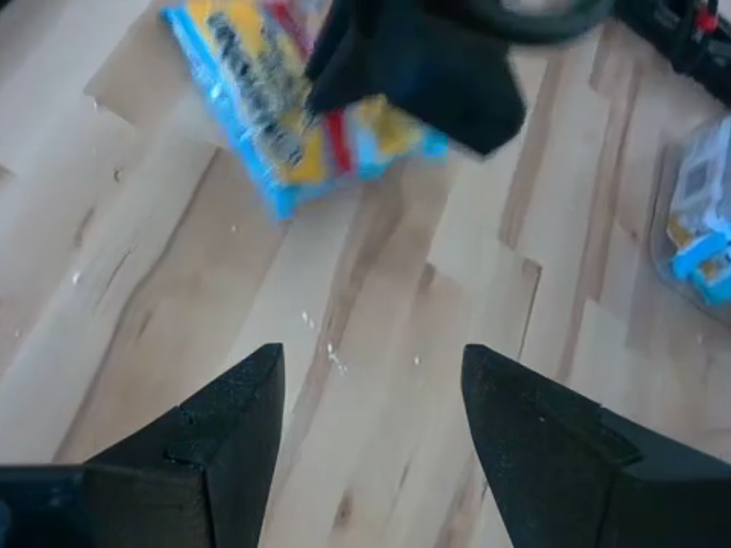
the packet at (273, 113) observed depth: 26.8 cm.
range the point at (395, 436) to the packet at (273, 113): 19.4 cm.
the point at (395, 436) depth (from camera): 28.3 cm.
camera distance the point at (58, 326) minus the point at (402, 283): -8.6 cm.
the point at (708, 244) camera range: 38.2 cm.
